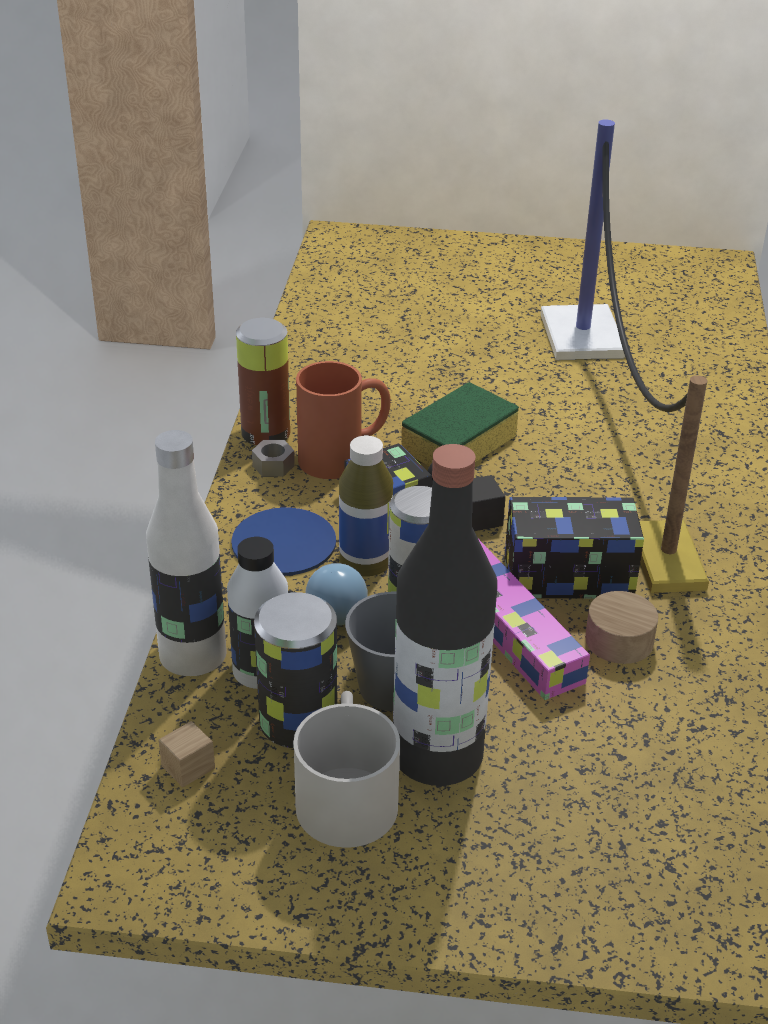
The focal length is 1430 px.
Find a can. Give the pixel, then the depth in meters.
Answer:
[263, 380], 1.478 meters

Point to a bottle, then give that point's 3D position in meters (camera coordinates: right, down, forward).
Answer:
[444, 633], at (0.045, 0.090, 1.058)

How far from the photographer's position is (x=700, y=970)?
1.025m

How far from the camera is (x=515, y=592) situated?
51.04 inches

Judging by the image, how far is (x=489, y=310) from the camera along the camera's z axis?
177.9cm

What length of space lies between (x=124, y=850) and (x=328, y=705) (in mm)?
198

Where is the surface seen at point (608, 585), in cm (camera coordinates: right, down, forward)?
(21.0, 6.9, 133.6)

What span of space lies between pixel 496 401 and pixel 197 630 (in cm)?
47.9

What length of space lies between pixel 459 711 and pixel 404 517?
0.194 m

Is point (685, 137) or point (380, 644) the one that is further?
point (685, 137)

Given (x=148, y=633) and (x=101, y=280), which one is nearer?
(x=148, y=633)

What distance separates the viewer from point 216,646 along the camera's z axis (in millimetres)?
1250

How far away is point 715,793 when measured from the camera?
3.796 ft

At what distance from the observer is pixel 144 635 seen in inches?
97.61

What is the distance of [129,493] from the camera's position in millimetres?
2804

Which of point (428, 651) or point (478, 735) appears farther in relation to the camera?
point (478, 735)

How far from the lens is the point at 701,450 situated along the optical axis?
1.543 meters

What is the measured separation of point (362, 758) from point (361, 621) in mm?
128

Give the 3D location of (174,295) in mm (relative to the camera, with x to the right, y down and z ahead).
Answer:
(-464, -480, 3161)
